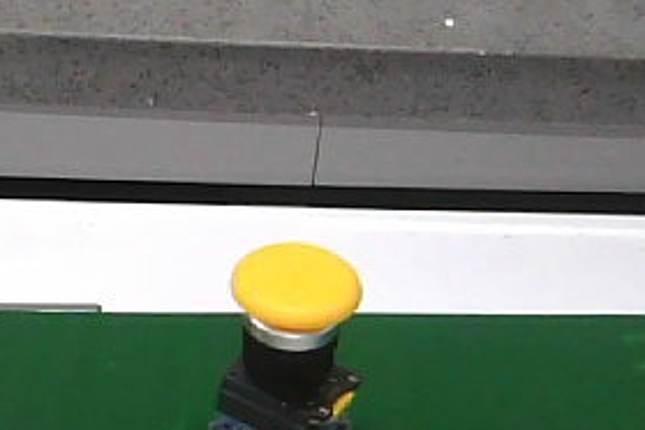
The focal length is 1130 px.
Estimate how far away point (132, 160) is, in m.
0.60
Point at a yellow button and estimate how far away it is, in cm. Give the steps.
Position in the image: (301, 290)
Edge pixels: (232, 287), (359, 287)
Size in pixels = 359 - 232 = 127 px
Real size ~ 3.6 cm
Distance = focal length * real size / size in pixels = 1130 * 3.6 / 127 = 32.0 cm
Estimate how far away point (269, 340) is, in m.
0.32
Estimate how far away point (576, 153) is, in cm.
60.8
